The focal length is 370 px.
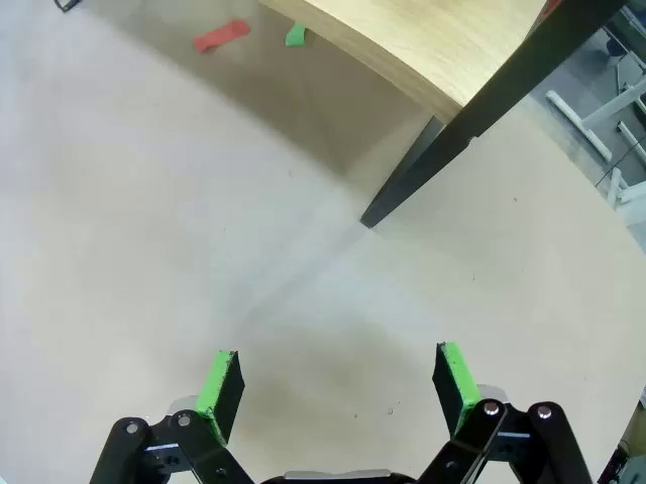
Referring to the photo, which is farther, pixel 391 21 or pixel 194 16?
pixel 194 16

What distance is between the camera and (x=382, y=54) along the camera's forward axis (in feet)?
0.38

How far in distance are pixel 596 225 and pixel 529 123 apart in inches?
5.06

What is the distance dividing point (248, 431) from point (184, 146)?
0.22m

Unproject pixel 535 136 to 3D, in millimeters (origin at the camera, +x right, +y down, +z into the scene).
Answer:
(213, -115, 309)

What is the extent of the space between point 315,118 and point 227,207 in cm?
10.0

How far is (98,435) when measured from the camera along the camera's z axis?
0.22 meters

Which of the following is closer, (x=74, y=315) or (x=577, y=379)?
(x=74, y=315)

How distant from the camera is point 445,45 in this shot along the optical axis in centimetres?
11.5

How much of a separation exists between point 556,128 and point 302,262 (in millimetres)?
1609

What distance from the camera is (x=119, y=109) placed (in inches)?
10.20

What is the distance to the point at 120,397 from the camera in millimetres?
228

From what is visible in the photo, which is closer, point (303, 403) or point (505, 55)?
point (505, 55)

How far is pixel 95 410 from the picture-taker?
223mm

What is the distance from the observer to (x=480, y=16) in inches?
4.79

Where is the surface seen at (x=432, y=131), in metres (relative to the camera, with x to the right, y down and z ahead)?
(0.090, -0.099, 0.280)

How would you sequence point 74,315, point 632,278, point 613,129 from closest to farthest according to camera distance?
point 74,315, point 632,278, point 613,129

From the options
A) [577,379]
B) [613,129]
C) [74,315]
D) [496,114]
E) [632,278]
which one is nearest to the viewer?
[496,114]

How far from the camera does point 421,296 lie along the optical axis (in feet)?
0.88

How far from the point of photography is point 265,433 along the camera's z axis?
239 millimetres

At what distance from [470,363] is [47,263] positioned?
35.0cm

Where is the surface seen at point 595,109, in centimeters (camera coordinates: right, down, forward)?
(140.5, -73.5, 140.0)

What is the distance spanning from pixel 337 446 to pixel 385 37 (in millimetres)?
257
